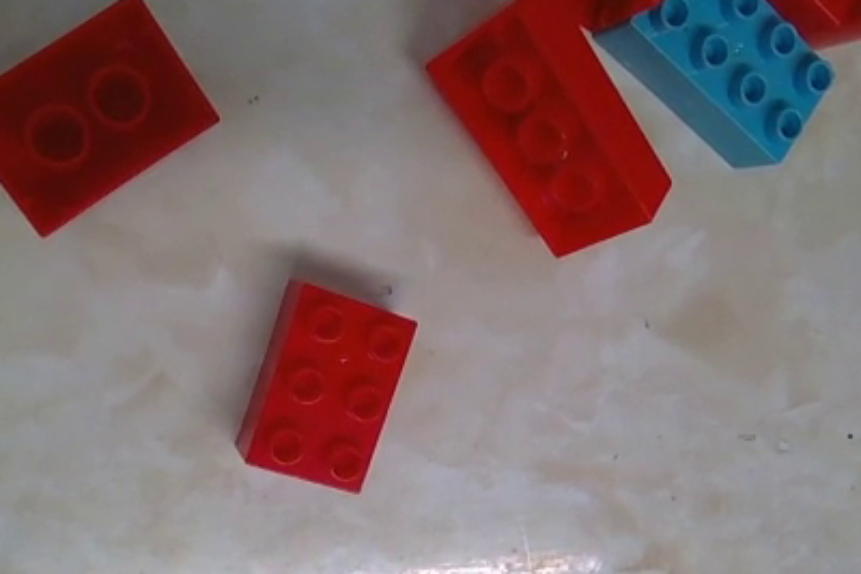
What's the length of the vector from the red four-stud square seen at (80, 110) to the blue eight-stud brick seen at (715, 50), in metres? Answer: distance from the red four-stud square seen at (80, 110) to the blue eight-stud brick seen at (715, 50) is roughly 0.166 m
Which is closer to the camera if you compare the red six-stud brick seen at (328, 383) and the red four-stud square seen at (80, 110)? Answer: Of the two, the red six-stud brick seen at (328, 383) and the red four-stud square seen at (80, 110), the one nearest the camera is the red four-stud square.
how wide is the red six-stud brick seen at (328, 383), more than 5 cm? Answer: No.
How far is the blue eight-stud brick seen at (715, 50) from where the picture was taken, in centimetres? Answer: The blue eight-stud brick seen at (715, 50) lies at roughly 22.9 cm from the camera.
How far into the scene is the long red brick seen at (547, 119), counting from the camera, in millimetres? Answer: From the lens, the long red brick seen at (547, 119) is about 213 mm away.
